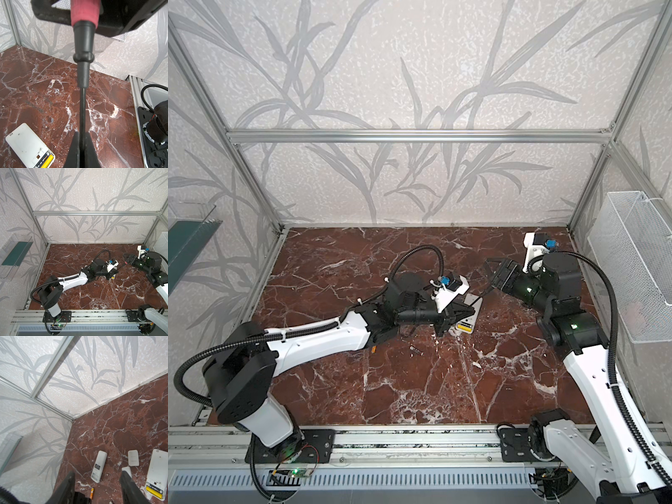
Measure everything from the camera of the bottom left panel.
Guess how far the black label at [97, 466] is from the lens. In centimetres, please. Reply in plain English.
About 47.0cm from the camera.
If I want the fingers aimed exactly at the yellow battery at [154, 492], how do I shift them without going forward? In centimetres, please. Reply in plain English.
Roughly 17.8cm to the right and 22.0cm down.
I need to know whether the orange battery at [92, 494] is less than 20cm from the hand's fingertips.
No
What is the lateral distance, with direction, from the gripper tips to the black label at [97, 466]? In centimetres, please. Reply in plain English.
It's 0.9cm to the right.
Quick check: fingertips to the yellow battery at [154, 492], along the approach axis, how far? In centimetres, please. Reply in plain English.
9.9cm ahead.
